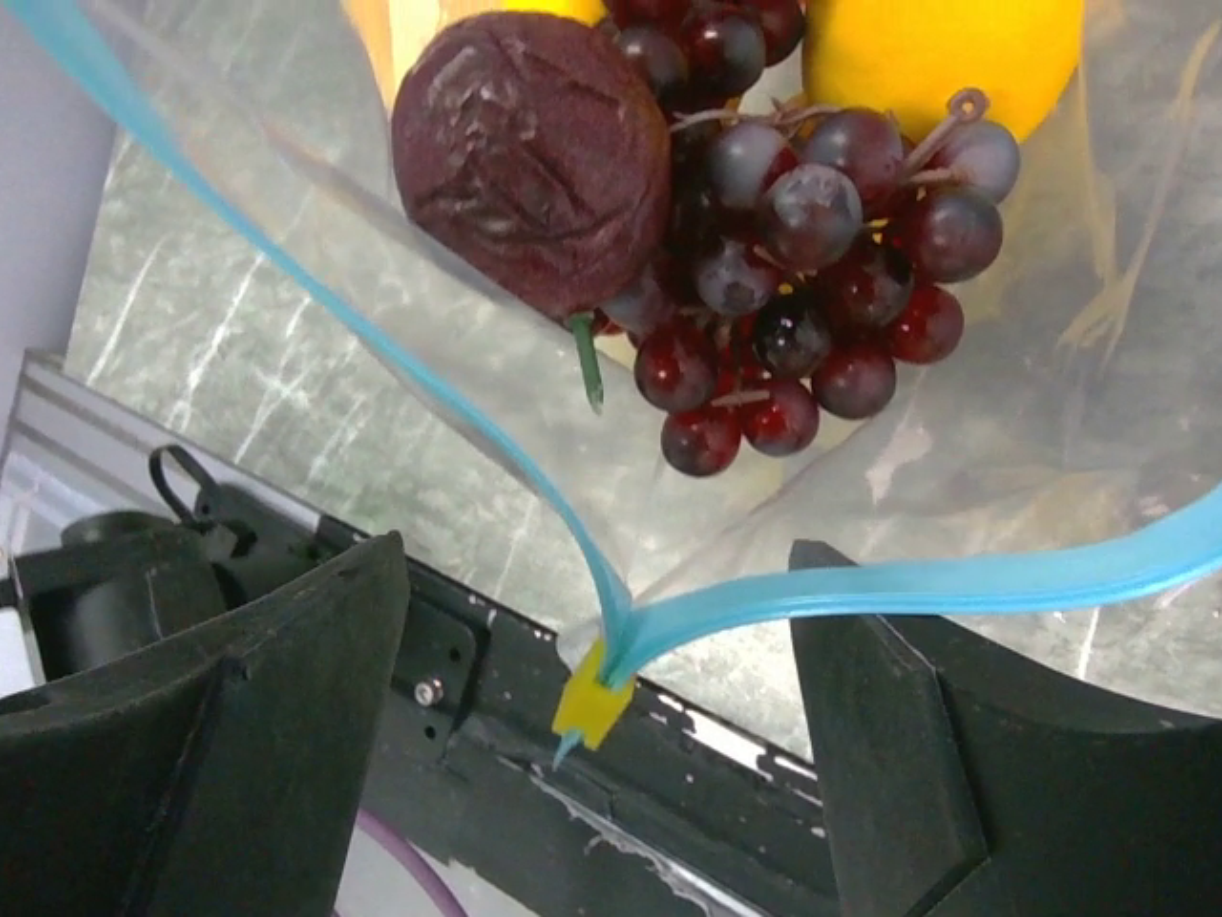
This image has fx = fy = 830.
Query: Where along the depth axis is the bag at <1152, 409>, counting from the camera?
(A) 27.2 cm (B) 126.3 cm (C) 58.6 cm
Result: A
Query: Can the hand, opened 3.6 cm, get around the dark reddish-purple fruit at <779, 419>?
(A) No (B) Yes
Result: B
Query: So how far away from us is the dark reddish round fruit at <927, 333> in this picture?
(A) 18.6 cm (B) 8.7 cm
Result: A
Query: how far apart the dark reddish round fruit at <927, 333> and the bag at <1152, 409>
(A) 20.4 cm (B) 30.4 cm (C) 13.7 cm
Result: C
